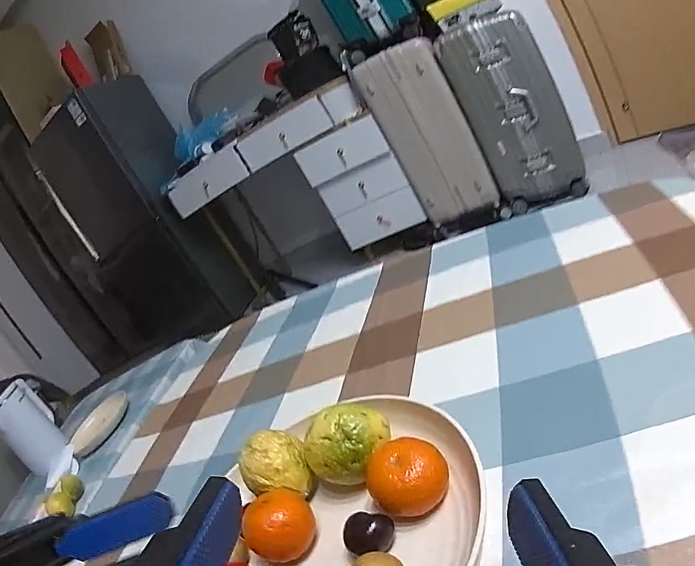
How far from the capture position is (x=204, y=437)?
1.373ft

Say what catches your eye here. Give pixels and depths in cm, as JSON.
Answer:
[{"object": "woven checked cloth", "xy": [689, 424], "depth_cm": 17.2}, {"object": "oranges", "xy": [407, 476], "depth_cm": 20.3}]

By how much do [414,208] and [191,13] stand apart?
5.178ft

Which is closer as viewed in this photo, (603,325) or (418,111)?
(603,325)

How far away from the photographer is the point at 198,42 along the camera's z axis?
207.7 cm

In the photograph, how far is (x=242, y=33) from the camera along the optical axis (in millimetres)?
2019

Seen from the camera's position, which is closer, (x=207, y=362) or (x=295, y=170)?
(x=207, y=362)

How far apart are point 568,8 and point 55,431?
2.484m

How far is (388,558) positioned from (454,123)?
1.617m

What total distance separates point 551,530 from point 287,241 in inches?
96.76

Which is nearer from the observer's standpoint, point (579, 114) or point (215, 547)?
point (215, 547)

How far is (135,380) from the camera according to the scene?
1.080 metres

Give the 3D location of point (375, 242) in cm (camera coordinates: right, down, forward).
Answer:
(11.7, -17.4, 196.4)

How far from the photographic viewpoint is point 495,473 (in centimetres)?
21.6

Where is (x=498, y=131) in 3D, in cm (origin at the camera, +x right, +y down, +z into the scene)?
(52.7, -56.7, 153.8)

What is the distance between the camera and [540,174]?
1559 mm

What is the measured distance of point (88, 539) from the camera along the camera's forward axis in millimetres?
157

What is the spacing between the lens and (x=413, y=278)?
0.481 metres
